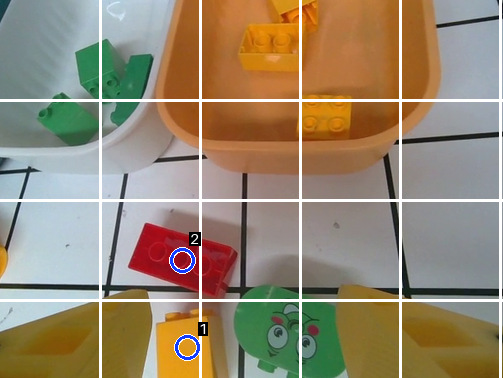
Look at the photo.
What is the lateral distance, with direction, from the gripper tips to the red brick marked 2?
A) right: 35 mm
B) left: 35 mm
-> B)
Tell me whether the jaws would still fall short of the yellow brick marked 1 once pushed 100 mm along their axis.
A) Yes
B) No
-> B)
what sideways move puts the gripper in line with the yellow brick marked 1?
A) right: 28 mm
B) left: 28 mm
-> B)
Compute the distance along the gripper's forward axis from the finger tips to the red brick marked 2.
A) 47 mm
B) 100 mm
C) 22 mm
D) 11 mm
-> B)
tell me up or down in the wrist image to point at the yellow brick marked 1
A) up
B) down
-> B)
